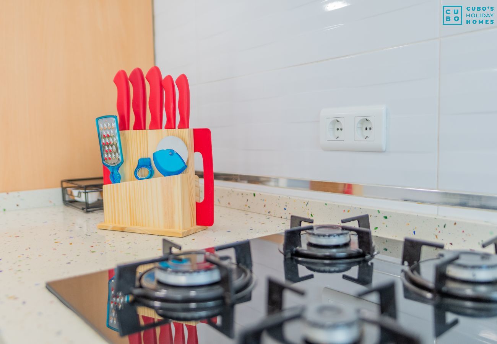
depth to the knife block at column 159, row 190 (mm) ... 1172
camera depth of the pizza cutter (mm) ... 1168
farther target (the spot at column 276, row 207, the burner cap at column 187, row 270) ... spot at column 276, row 207
3D dist the burner cap at column 187, row 270 to the kitchen knife set at column 154, row 160 (mm) ... 373
estimated depth of the kitchen knife set at column 154, row 160 (mm) ... 1183
lens-to-spot at column 1, row 86 distance (mm) ... 1447
the spot at column 201, row 107 distance to camera (mm) ... 1550
camera-to-spot at column 352, row 8 distance (mm) ... 1159
